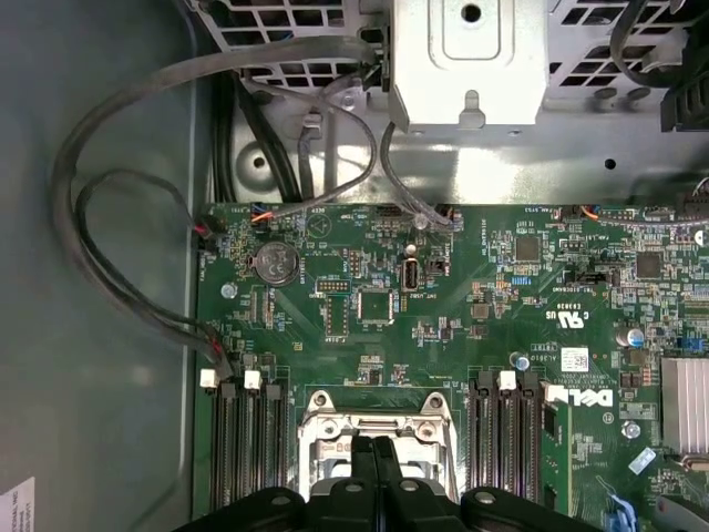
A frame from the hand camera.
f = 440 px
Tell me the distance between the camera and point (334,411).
8.3 in
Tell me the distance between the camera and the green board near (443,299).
8.4 in
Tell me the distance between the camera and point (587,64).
7.9 in
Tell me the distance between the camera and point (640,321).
8.2 in
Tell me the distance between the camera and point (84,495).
5.4 in
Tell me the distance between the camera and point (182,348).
8.2 in
